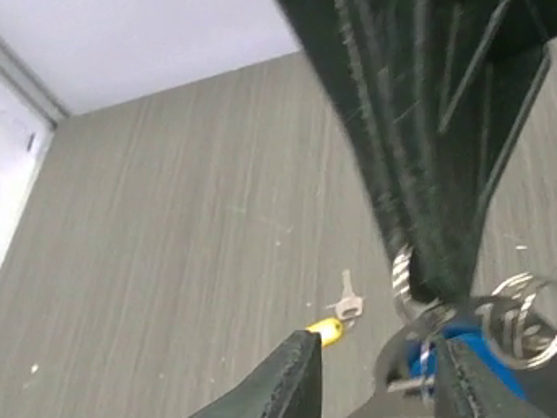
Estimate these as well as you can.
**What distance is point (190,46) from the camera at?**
0.94 m

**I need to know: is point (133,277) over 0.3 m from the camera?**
yes

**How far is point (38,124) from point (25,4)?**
0.17 m

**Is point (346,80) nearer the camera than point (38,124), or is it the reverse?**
point (346,80)

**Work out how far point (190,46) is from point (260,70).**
0.10 m

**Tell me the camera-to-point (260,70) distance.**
0.90 m

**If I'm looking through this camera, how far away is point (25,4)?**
0.93 m

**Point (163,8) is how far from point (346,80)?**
0.79 m

